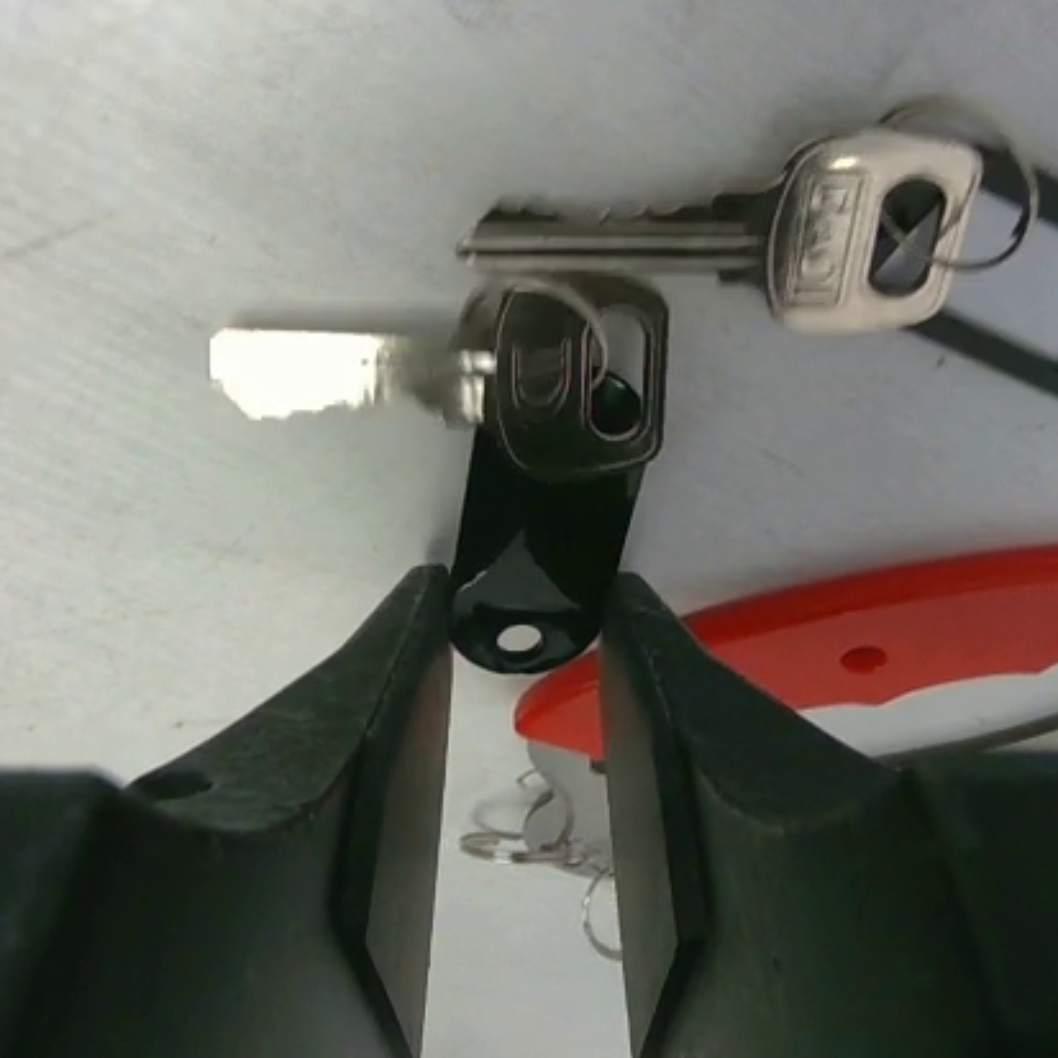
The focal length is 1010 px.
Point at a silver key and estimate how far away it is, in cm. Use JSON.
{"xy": [800, 236], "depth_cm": 10.6}
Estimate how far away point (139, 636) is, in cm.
16.6
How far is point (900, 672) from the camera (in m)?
0.160
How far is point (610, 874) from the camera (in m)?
0.228
